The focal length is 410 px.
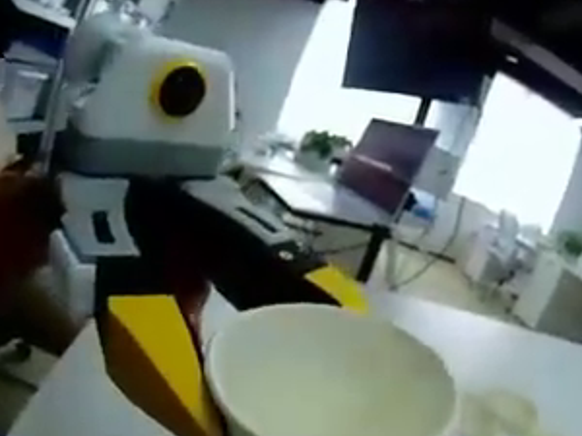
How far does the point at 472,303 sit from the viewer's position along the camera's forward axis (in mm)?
3786

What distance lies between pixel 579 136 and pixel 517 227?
1929 millimetres

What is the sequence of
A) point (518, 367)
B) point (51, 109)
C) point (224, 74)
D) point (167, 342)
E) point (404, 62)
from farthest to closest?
point (51, 109) > point (404, 62) > point (518, 367) > point (224, 74) > point (167, 342)

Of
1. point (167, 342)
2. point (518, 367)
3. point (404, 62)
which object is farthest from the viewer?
point (404, 62)

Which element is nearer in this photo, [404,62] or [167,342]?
[167,342]

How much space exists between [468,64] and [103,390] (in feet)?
2.65

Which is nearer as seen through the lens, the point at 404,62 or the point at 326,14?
the point at 404,62

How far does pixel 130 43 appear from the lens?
0.549 feet

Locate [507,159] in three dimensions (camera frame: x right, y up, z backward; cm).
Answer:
(279.5, 83.1, -482.0)

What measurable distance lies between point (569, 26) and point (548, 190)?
8.422 feet

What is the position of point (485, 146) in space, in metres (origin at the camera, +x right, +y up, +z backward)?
(2.470, 0.980, -4.812)

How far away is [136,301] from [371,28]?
3.753ft

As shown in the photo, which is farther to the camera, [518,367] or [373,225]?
[373,225]

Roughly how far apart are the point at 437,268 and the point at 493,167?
1.54m

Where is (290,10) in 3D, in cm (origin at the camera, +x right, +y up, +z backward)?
(-4.2, 249.8, -448.5)

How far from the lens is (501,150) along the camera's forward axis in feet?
15.78

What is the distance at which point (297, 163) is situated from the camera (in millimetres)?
3243

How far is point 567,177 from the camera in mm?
4795

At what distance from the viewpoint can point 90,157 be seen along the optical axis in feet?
0.56

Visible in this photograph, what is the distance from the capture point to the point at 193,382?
0.10 metres

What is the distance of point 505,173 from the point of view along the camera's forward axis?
4840 mm

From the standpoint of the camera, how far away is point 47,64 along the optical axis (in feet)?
5.95

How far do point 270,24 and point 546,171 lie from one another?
4.04m
